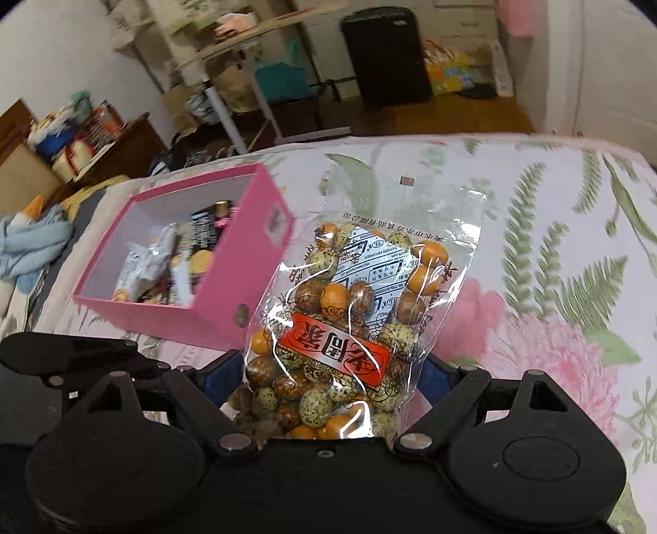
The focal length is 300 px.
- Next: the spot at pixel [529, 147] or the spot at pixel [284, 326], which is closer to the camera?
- the spot at pixel [284, 326]
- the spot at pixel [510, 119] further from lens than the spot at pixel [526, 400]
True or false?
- true
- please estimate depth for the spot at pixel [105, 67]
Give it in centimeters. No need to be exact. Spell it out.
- one hundred six centimetres
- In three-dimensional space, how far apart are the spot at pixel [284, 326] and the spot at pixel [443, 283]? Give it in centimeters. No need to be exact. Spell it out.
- eight centimetres
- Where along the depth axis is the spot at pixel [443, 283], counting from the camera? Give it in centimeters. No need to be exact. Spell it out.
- thirteen centimetres
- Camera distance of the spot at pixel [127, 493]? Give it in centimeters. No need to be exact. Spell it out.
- four centimetres
